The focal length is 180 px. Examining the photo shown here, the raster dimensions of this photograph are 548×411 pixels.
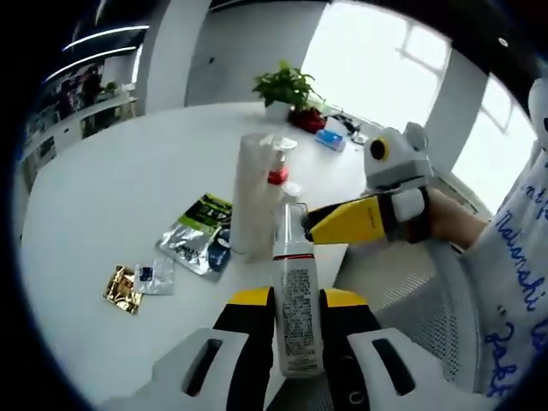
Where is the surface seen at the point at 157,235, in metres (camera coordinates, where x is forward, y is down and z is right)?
(0.232, 0.040, -0.214)

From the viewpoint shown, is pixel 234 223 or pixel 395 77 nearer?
pixel 234 223

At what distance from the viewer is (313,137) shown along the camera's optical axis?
34.98 inches

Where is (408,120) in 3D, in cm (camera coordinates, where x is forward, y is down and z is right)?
(169.8, -111.9, 143.9)

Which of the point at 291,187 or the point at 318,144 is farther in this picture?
the point at 318,144

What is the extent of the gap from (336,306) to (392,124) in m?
2.401

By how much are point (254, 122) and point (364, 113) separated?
165.6 cm

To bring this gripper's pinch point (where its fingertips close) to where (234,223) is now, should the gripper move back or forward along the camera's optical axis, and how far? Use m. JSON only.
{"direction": "forward", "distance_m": 0.069}

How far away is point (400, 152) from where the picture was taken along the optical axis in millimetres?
157

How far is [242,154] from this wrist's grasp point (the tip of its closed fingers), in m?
0.102

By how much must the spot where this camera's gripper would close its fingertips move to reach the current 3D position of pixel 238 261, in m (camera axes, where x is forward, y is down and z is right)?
(0.125, 0.023, -0.074)

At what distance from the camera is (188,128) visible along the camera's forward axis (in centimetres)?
60.1

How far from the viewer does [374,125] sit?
1865 millimetres

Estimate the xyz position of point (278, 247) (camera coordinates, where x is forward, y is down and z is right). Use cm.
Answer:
(11.7, 2.4, -0.8)

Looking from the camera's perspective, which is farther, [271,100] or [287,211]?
[271,100]

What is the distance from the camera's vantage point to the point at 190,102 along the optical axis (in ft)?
7.599

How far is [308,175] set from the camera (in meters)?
0.524

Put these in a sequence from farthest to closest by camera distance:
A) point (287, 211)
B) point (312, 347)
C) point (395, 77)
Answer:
1. point (395, 77)
2. point (287, 211)
3. point (312, 347)

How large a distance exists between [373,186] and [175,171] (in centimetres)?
41.9

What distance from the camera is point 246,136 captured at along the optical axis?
0.128 metres

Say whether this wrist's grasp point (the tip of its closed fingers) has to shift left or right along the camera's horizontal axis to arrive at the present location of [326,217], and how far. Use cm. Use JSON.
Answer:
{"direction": "right", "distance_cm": 2.6}

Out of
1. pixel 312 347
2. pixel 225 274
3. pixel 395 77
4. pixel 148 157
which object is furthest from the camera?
pixel 395 77

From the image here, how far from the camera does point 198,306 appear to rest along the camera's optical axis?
0.183 meters

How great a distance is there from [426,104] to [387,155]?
2380mm

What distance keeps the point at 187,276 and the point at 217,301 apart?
0.180 ft

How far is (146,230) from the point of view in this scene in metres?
0.230

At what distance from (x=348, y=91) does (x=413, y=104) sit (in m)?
0.828
